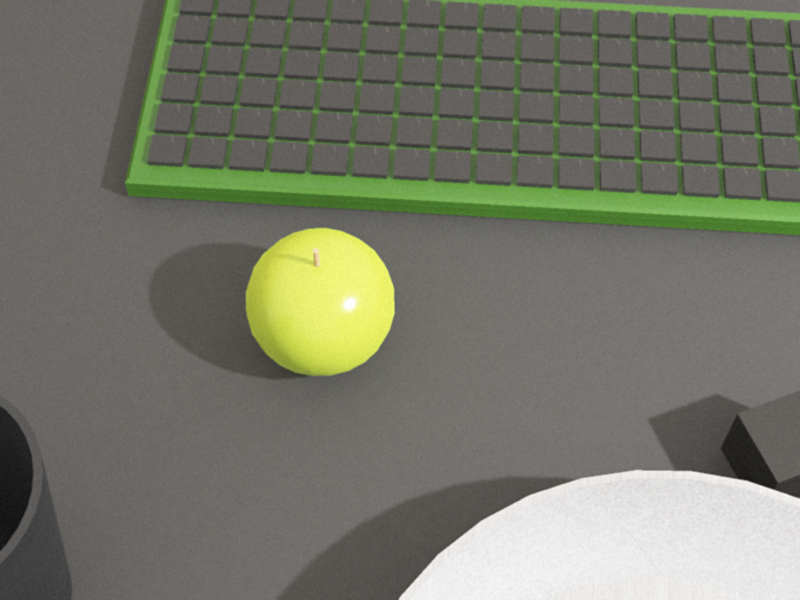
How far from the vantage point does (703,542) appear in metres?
0.512

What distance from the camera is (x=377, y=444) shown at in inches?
21.89

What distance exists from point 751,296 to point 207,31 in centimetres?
29.1

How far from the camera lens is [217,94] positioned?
634mm

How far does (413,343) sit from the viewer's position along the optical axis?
58.2 centimetres

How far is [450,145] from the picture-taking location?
0.619 metres

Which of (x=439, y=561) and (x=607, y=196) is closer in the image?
(x=439, y=561)

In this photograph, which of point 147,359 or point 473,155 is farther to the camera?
point 473,155

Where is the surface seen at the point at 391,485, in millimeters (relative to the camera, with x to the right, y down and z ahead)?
(-4, 76, 546)

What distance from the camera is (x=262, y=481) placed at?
54.7 cm

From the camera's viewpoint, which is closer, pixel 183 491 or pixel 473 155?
pixel 183 491

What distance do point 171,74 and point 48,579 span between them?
269mm

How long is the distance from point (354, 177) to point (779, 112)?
8.05 inches

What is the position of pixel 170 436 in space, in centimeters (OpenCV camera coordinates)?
(-9.6, 5.7, 55.8)

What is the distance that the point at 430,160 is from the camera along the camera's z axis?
0.618m

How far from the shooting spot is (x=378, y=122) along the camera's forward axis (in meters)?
0.626

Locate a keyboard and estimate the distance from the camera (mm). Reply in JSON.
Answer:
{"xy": [478, 110], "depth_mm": 634}

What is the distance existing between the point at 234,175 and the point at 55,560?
210mm
